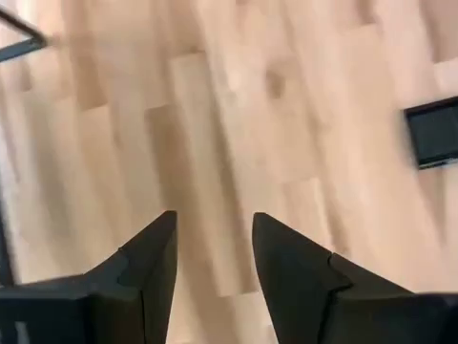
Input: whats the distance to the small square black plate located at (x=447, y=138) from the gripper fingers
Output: about 31.9 cm
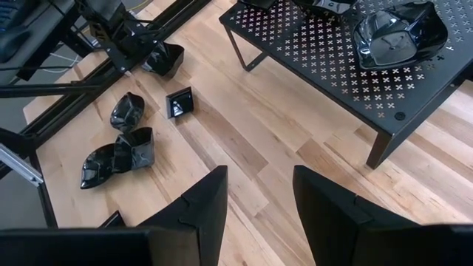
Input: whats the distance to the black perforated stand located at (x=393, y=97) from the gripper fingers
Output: about 22.8 cm
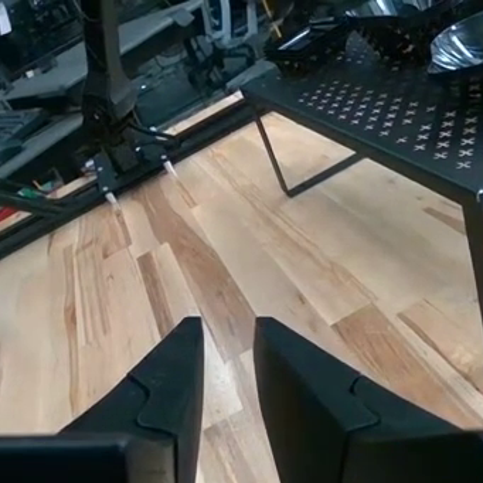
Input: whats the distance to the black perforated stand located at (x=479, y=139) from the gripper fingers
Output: about 19.8 cm
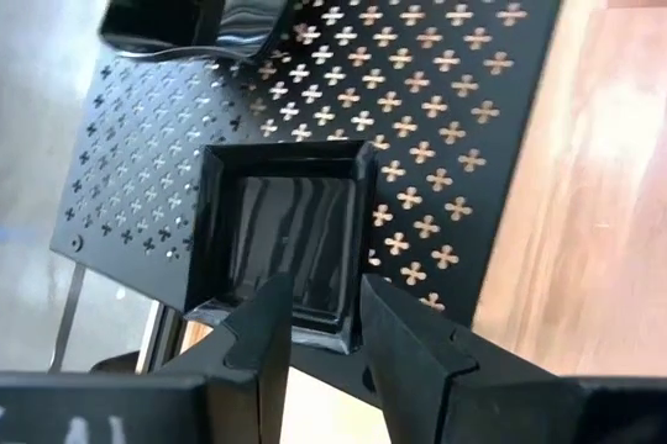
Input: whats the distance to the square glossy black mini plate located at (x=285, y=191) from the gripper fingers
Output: about 4.6 cm
